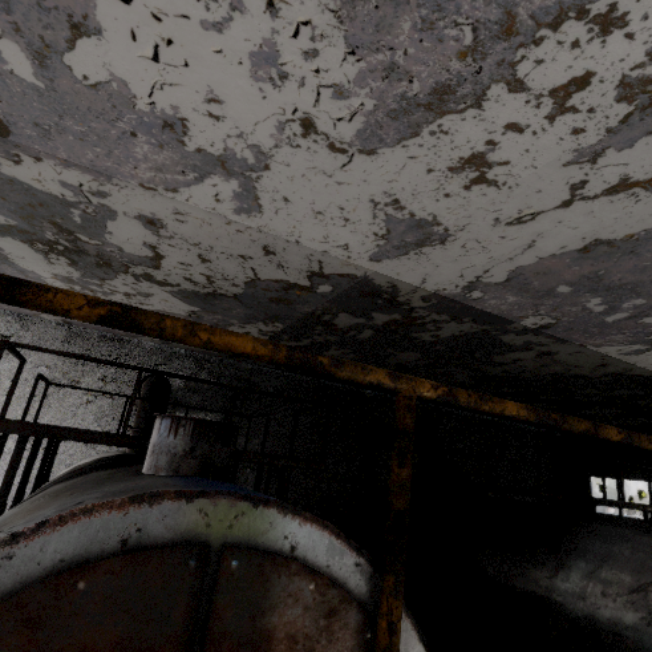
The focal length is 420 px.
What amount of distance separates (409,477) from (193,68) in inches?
141

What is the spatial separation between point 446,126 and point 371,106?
2.29ft

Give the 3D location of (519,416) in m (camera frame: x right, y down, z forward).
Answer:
(1.43, 0.66, 3.06)

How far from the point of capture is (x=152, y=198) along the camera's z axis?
556 cm

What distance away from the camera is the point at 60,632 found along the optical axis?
2.01 meters

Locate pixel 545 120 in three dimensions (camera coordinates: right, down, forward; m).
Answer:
(1.85, -1.74, 3.48)

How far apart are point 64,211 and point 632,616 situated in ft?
31.4

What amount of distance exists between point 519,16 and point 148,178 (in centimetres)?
418

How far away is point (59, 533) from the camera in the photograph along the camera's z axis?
212 cm

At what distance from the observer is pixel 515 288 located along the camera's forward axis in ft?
21.4

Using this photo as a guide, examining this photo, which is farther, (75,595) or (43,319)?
(43,319)

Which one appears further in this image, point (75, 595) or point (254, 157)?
point (254, 157)

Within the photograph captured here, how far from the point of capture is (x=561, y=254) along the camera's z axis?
5.40m

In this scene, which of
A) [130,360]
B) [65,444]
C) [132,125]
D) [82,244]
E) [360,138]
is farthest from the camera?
[130,360]

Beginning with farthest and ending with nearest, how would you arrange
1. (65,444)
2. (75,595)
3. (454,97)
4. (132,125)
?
(65,444)
(132,125)
(454,97)
(75,595)

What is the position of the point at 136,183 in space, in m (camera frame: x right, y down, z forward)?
(-2.31, -1.75, 5.29)

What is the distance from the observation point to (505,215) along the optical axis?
4.80 meters

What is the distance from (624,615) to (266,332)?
27.6ft

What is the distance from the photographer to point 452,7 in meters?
2.76

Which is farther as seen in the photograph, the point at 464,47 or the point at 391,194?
the point at 391,194

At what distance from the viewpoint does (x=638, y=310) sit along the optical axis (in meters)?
6.62

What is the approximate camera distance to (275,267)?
7.02 meters

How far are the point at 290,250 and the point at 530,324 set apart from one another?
4755 millimetres
